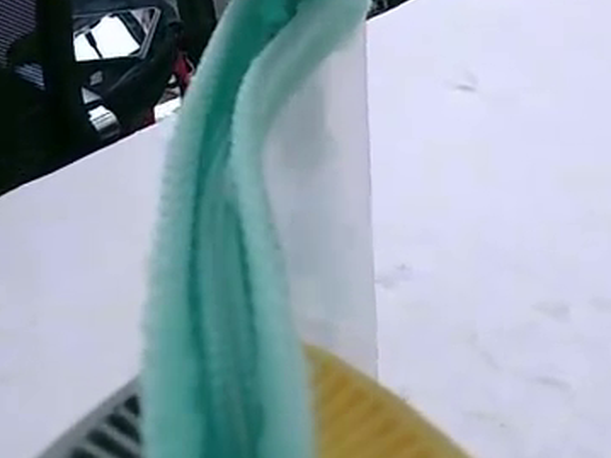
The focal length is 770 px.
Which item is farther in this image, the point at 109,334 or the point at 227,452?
the point at 109,334

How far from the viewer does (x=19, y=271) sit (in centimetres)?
47.0

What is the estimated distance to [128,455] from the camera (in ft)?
0.407

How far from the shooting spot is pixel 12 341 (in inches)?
16.44

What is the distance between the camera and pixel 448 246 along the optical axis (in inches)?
17.09

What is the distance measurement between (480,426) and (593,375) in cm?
5.8

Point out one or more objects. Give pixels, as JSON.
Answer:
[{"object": "band", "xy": [232, 351]}]

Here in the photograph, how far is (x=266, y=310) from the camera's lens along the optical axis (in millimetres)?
134

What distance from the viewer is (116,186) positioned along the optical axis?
53.8 cm

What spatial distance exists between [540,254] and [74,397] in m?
0.251

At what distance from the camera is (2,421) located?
37.0 centimetres

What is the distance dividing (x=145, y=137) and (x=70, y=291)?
18.1 centimetres

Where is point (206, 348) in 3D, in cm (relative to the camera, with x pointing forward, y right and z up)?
(13.2, -1.7, -2.0)

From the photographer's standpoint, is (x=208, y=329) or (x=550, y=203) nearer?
(x=208, y=329)

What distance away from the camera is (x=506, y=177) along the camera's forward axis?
0.482 m

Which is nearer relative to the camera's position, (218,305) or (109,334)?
(218,305)

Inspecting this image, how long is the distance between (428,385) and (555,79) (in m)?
0.324

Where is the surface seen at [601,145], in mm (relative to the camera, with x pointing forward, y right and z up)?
(498, 191, 54)
